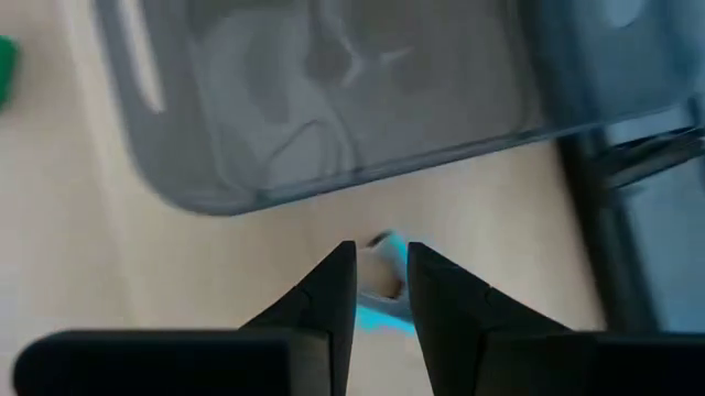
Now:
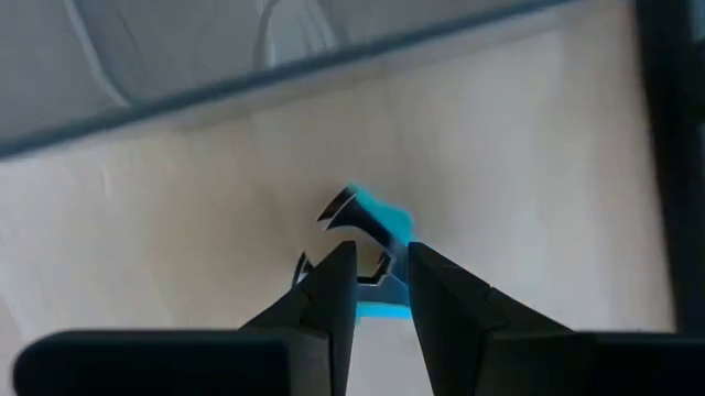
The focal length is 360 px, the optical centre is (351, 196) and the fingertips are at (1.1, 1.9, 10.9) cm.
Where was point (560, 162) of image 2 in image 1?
[512, 237]
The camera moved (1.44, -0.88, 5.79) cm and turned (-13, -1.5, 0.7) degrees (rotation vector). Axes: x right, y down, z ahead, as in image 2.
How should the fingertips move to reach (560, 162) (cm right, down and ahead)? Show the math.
Match in image 1: (512, 237)
Lens distortion: small
Corrected for the turn = (512, 237) rotated by (13, 1.5, -0.7) degrees = (524, 153)
Shift in x = 524 - 560 = -36 px
Pixels from centre = 524 - 351 = 173 px
Depth = (focal length * move right - pixels from centre * move ahead) / shift = (360 * 1.44 - 173 * 5.79) / (-36) = (518.4 - 1001.67) / (-36) = -483.27 / (-36) = 13.4 cm
Right of the camera = (x - centre x) * depth / focal length = (560 - 351) * 13.4 / 360 = 7.8 cm
Down from the camera = (y - centre y) * depth / focal length = (162 - 196) * 13.4 / 360 = -1.3 cm
Offset = (right, down, depth) - fingertips = (7.8, -1.3, 13.4) - (1.1, 1.9, 10.9) = (6.7, -3.2, 2.5) cm
Would the fingertips close on that exact spot? no
